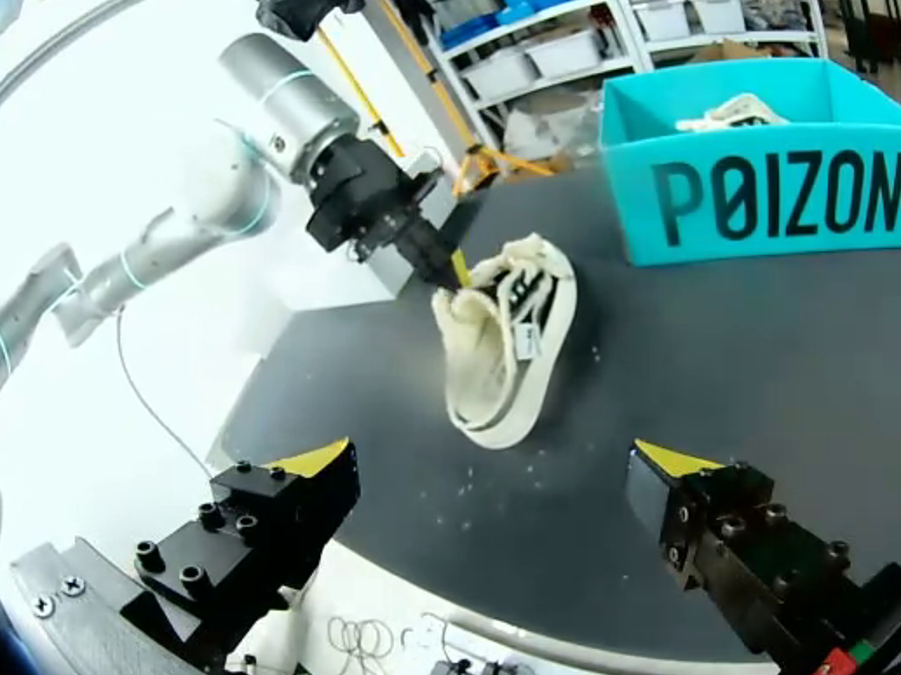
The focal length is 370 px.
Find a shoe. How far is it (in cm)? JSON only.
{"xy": [506, 323], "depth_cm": 33.4}
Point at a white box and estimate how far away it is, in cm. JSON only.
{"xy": [657, 23], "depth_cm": 136.7}
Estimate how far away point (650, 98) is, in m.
0.47
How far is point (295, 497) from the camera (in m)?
0.07
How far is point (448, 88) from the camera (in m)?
2.16
